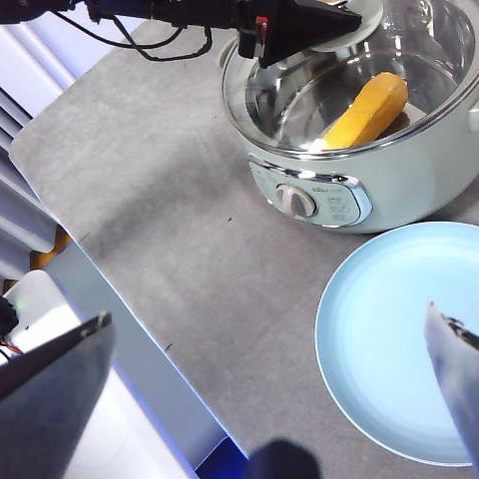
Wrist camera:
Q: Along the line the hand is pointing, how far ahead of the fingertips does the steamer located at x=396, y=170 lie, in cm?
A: Roughly 23.4 cm.
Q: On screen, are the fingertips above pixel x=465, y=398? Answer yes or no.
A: Yes.
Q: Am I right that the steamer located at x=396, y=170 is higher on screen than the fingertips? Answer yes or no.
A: Yes.
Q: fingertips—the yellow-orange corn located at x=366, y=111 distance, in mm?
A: Around 331 mm to the yellow-orange corn located at x=366, y=111.
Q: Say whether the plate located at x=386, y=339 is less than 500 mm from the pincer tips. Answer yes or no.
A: yes
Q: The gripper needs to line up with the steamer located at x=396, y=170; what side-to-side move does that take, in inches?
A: 3.8 in to the right, more or less.
